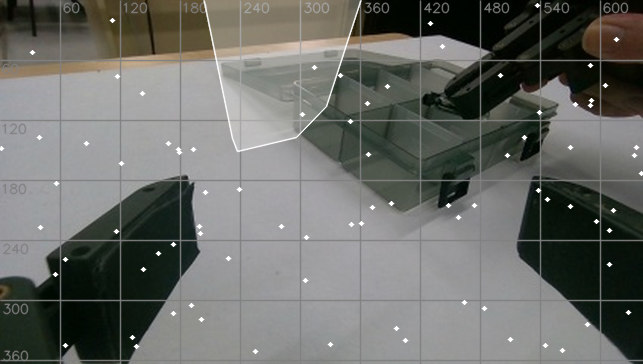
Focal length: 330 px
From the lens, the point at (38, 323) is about 44 millimeters away.
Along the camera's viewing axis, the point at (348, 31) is 1822 millimeters out.
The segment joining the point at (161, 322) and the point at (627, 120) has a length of 508 millimeters.
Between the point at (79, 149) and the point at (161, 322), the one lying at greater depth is the point at (79, 149).
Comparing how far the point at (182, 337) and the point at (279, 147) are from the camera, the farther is the point at (279, 147).
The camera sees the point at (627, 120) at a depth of 381 millimeters.
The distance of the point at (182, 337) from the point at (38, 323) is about 102 millimeters.
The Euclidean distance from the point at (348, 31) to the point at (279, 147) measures 1771 millimeters.
